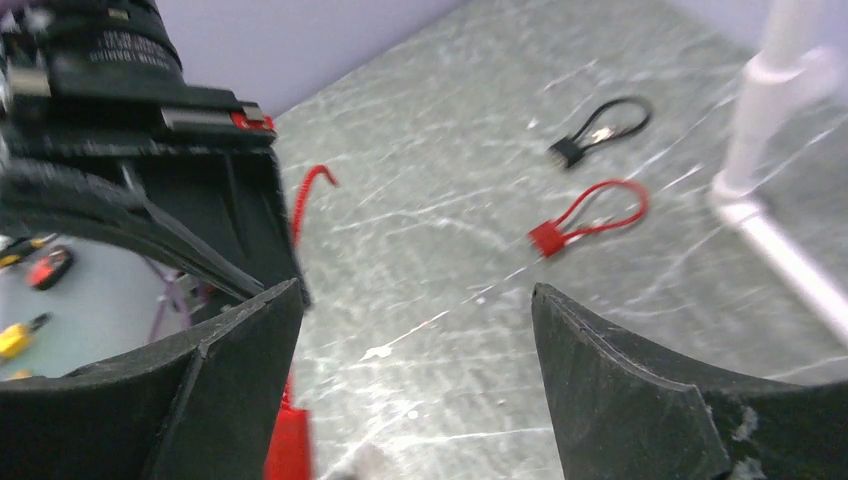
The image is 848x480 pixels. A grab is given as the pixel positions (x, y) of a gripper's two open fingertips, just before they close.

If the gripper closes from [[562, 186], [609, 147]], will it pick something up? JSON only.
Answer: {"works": false, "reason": "misses"}

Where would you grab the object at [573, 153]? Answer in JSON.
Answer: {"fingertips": [[545, 148], [589, 166]]}

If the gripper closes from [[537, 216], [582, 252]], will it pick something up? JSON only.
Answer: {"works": true}

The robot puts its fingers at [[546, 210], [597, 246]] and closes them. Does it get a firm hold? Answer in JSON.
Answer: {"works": true}

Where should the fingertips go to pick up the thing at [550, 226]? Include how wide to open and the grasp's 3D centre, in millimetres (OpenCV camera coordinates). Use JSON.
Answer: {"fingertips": [[527, 246], [586, 221]], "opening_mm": 72, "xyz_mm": [143, -4, 498]}

